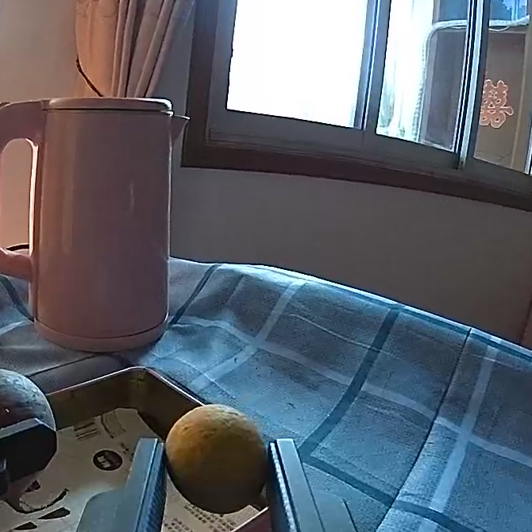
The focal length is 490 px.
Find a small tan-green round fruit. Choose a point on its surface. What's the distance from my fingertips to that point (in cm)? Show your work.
Where the fingertips would meet: pixel (215, 461), depth: about 12.9 cm
Small tan-green round fruit: pixel (216, 455), depth: about 10.8 cm
Forward = object depth - fingertip depth = 10.8 - 12.9 = -2.1 cm
Right of the fingertips: about 0.0 cm
Down from the fingertips: about -0.8 cm
Straight-line distance = sqrt(forward^2 + right^2 + down^2) = sqrt((-2.1)^2 + 0.0^2 + (-0.8)^2) = 2.2 cm
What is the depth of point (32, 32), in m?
0.886
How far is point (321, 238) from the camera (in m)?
1.407
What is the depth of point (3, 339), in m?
0.435
